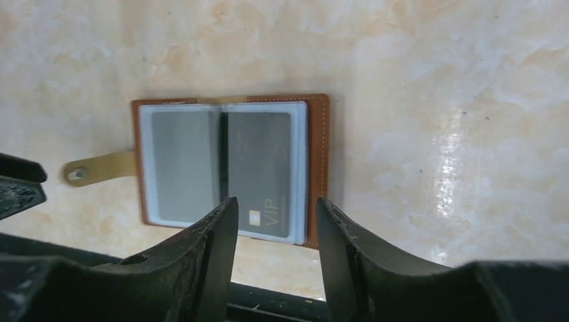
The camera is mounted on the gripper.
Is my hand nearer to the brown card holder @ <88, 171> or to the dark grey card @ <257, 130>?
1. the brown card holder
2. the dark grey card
2.
